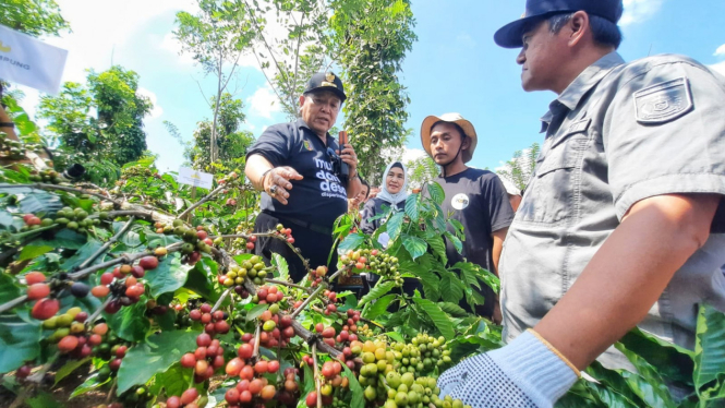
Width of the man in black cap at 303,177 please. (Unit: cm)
53.3 centimetres
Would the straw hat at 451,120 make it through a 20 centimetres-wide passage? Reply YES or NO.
NO
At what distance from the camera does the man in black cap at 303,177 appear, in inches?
65.4 inches
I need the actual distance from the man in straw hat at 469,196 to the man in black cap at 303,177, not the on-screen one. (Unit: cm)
78.2 centimetres
